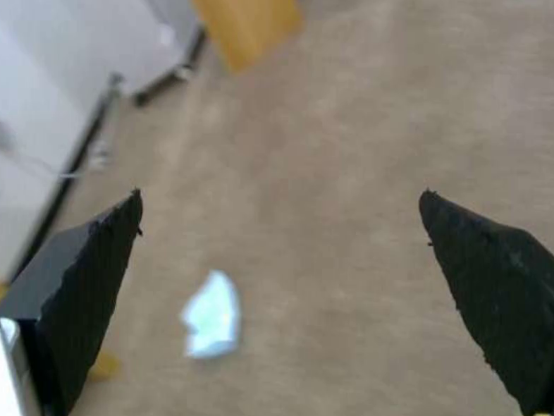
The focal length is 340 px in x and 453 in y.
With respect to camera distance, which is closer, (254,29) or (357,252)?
(357,252)

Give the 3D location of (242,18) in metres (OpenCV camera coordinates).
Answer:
(-0.094, -0.386, 0.921)

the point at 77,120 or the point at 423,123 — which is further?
the point at 77,120

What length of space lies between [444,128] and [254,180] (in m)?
0.365

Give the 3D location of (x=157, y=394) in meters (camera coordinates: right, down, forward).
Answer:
(-0.215, 0.251, 0.600)

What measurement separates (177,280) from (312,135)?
362mm

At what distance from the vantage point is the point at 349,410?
0.430 metres

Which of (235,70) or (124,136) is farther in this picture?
(124,136)

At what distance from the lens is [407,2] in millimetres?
739

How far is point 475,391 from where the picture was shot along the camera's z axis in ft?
1.229

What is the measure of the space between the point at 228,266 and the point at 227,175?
199 mm

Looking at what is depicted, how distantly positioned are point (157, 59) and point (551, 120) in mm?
1075

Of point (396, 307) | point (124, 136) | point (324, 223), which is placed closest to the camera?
point (396, 307)

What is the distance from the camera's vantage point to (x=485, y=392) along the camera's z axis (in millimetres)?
371

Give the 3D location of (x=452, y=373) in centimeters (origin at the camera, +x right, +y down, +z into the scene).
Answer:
(19.5, 13.8, 39.3)

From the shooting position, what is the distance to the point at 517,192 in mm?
447

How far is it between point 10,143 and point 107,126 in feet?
1.204

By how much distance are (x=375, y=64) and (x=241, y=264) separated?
40.3cm

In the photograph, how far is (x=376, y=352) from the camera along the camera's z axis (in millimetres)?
445

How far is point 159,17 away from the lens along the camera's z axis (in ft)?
3.550

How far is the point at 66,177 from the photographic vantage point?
4.437 feet

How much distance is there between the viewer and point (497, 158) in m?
0.481

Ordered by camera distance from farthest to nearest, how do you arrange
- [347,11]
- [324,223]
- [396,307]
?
[347,11] → [324,223] → [396,307]
